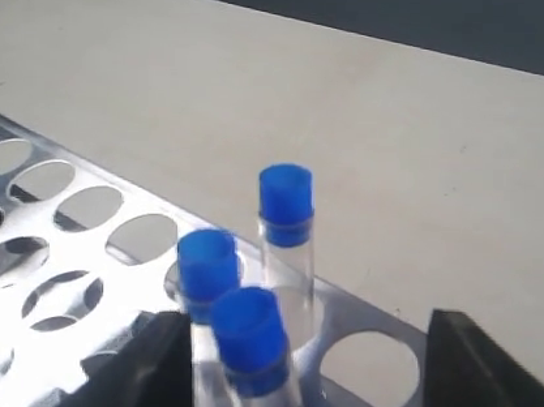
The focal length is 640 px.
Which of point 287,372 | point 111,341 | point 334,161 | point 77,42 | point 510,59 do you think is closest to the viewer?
point 287,372

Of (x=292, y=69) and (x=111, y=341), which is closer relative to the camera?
(x=111, y=341)

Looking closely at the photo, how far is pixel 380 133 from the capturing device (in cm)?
36.8

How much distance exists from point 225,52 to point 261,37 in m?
0.03

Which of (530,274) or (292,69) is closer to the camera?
(530,274)

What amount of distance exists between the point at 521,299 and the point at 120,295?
0.551 ft

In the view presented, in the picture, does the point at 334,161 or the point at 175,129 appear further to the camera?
the point at 175,129

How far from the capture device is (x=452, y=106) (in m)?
0.38

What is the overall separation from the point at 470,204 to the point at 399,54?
0.17 meters

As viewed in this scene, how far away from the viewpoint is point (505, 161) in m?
0.33

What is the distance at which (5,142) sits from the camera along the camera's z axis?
0.24m

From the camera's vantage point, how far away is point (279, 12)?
39.12 inches

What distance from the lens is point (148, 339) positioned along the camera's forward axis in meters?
0.10

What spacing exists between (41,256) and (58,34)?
402 millimetres

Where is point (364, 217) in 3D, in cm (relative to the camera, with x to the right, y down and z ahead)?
(4.5, 0.7, 31.2)

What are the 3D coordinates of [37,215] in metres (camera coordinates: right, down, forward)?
(-0.071, 0.004, 0.201)

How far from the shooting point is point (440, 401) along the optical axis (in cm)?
10.8

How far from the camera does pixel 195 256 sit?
12.2 centimetres

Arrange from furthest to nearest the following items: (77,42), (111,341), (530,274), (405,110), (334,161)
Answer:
(77,42) → (405,110) → (334,161) → (530,274) → (111,341)

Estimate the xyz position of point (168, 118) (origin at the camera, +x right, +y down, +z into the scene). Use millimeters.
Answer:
(-65, -54, 411)

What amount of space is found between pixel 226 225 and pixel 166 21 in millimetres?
284

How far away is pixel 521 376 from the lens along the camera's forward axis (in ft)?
0.30

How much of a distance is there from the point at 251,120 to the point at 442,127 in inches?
4.57
